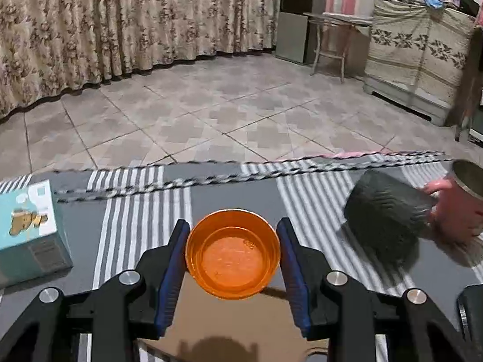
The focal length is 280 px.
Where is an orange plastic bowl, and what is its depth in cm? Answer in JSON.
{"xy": [233, 250], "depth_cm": 10.8}
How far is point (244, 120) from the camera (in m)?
1.48
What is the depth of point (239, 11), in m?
2.38
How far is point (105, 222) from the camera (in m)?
0.24
